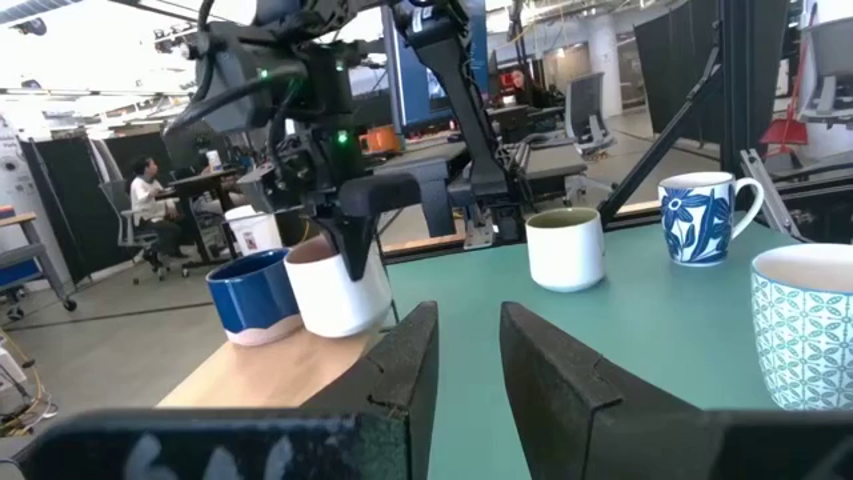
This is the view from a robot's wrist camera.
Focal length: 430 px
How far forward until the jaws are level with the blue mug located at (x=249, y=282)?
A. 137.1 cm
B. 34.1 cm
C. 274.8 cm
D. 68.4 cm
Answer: B
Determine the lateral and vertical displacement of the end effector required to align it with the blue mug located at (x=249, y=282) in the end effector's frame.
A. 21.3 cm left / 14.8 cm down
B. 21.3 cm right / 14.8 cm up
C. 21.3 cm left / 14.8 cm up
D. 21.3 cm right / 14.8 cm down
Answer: A
